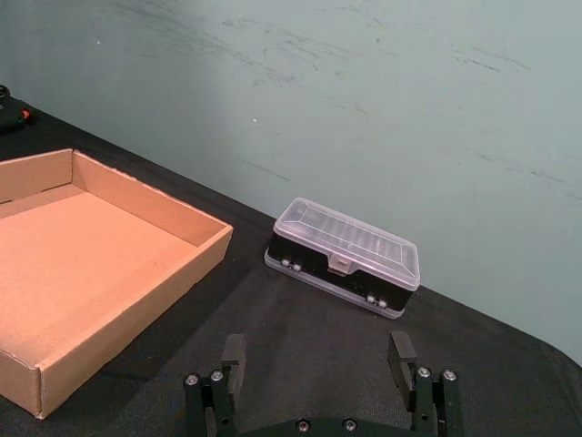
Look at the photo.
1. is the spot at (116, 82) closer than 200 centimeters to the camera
Yes
